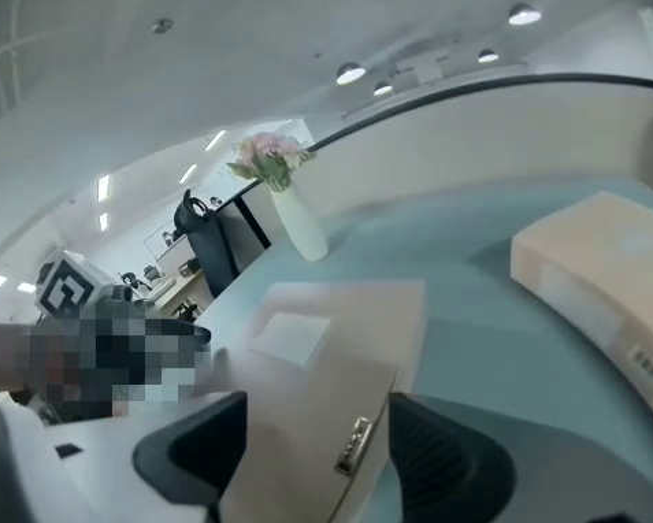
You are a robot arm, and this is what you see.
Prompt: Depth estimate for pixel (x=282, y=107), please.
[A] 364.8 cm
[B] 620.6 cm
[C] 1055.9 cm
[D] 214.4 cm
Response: [A]

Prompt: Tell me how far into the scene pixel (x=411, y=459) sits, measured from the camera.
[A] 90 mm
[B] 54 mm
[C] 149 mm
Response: [B]

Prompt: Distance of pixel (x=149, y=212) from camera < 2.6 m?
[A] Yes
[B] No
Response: [B]

